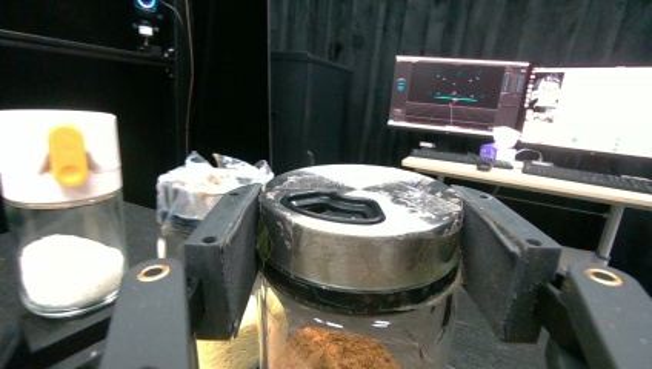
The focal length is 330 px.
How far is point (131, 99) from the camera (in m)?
1.261
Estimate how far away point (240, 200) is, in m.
0.088
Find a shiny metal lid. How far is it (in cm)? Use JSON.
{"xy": [331, 228], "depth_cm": 7.0}
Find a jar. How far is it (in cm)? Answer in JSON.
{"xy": [360, 252], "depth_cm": 6.9}
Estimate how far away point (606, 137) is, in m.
1.343
